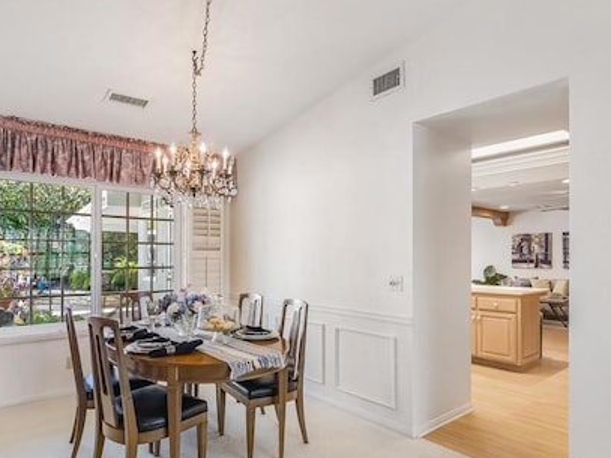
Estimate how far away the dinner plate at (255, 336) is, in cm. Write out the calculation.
Endpoints: (232, 336), (278, 335)
True size: about 33.0 cm
Apparent size = sqrt((278 - 232)^2 + (336 - 335)^2) = 46 px
Focal length: about 420 px
Depth = focal length * true size / apparent size = 420 * 33.0 / 46 = 301.3 cm
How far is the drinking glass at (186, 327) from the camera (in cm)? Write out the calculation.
Endpoints: (187, 311), (187, 339)
True size: about 19.3 cm
Apparent size = 339 - 311 = 28 px
Depth = focal length * true size / apparent size = 420 * 19.3 / 28 = 289.5 cm
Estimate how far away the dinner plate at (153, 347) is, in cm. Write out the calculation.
Endpoints: (133, 345), (167, 346)
True size: about 21.9 cm
Apparent size = sqrt((167 - 133)^2 + (346 - 345)^2) = 34 px
Depth = focal length * true size / apparent size = 420 * 21.9 / 34 = 270.5 cm
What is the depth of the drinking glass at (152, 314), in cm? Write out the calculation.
Endpoints: (147, 297), (154, 331)
True size: about 27.2 cm
Apparent size = sqrt((154 - 147)^2 + (331 - 297)^2) = 35 px
Depth = focal length * true size / apparent size = 420 * 27.2 / 35 = 326.4 cm
